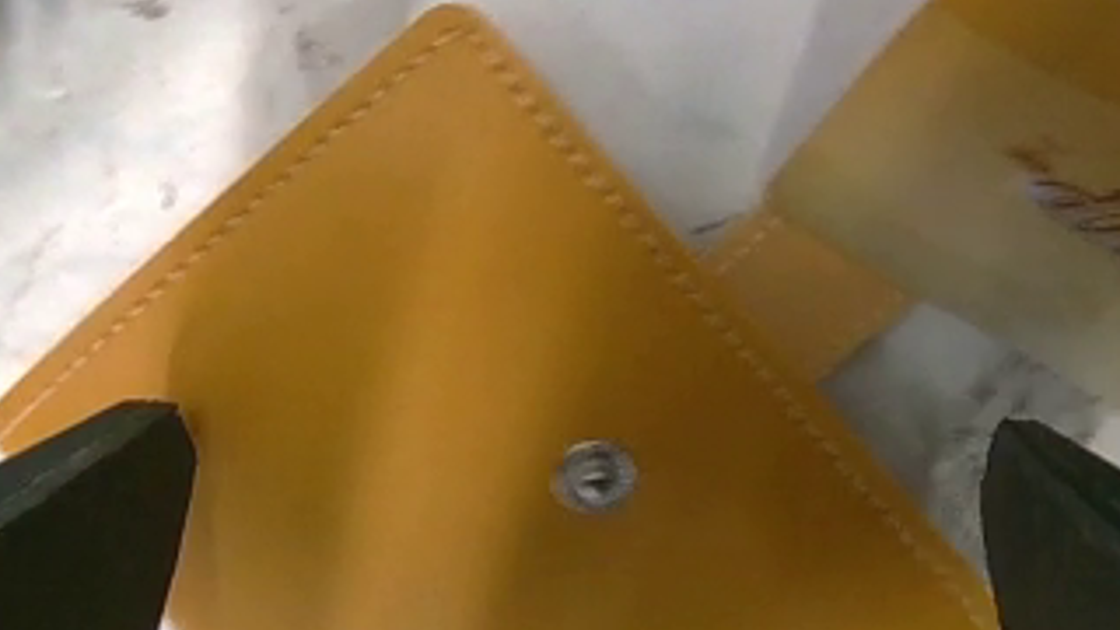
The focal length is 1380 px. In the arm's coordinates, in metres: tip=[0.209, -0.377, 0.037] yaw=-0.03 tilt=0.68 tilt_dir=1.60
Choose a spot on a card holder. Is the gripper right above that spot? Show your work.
Card holder: pixel (544, 558)
Going straight down, the gripper lands at: (578, 430)
Error right in the picture ≈ -0.005 m
Error up in the picture ≈ -0.016 m
Picture right, in the arm's axes = (cos(yaw), sin(yaw)) = (cos(-0.03), sin(-0.03)) = (1.000, -0.030)
Picture up, in the arm's axes = (-sin(yaw), cos(yaw)) = (0.030, 1.000)
Move = error right × picture right + error up × picture up = -0.005 × (1.000, -0.030) + (-0.016) × (0.030, 1.000) = (-0.005, -0.016) m
Goal = tip + move = (0.209, -0.377) + (-0.005, -0.016) = (0.204, -0.393) m
Length of the move = √((-0.005)² + (-0.016)²) = 0.017 m
Lined up (within 0.02 m)? 0.017 < 0.02, so yes
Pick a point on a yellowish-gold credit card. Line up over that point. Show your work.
Yellowish-gold credit card: pixel (1034, 138)
Going straight down, the gripper lands at: (578, 430)
Error right in the picture ≈ 0.049 m
Error up in the picture ≈ 0.034 m
Picture right, in the arm's axes = (cos(yaw), sin(yaw)) = (cos(-0.03), sin(-0.03)) = (1.000, -0.030)
Picture up, in the arm's axes = (-sin(yaw), cos(yaw)) = (0.030, 1.000)
Move = error right × picture right + error up × picture up = 0.049 × (1.000, -0.030) + 0.034 × (0.030, 1.000) = (0.050, 0.033) m
Goal = tip + move = (0.209, -0.377) + (0.050, 0.033) = (0.259, -0.344) m
Length of the move = √(0.050² + 0.033²) = 0.060 m
Lined up to begin with (within 0.02 m)? 0.060 ≥ 0.02, so no
